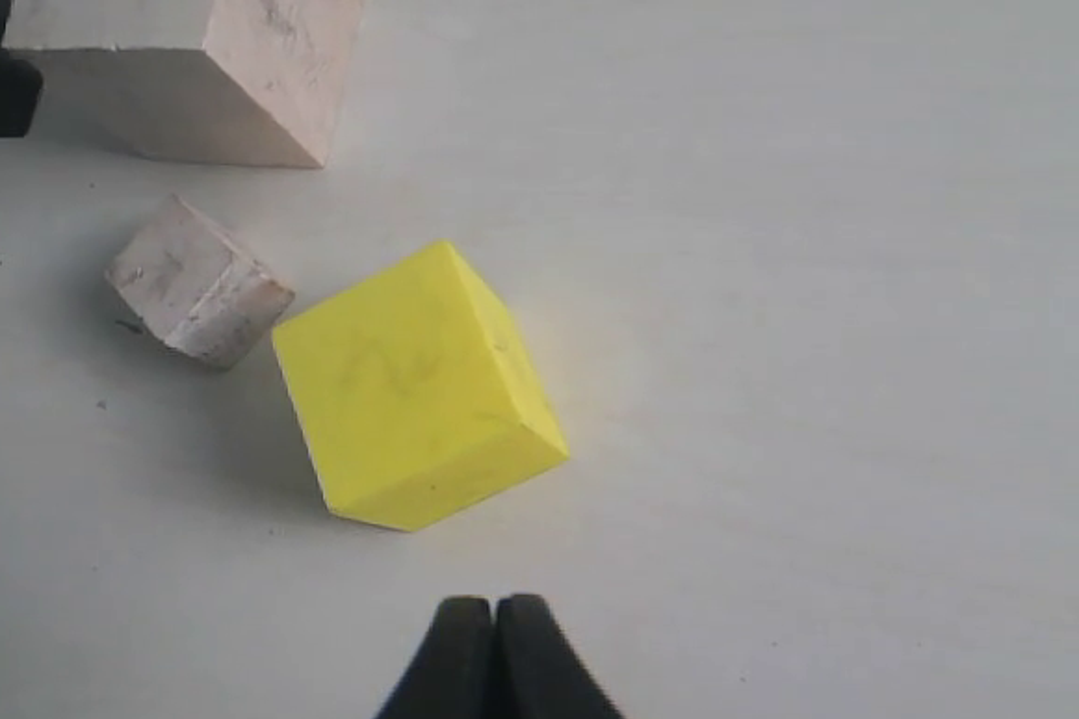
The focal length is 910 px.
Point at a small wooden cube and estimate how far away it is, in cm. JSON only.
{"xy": [197, 288], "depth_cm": 30.7}
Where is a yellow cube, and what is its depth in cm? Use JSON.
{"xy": [413, 381], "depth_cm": 24.9}
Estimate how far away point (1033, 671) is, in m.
0.243
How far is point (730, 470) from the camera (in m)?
0.279
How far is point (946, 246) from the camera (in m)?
0.274
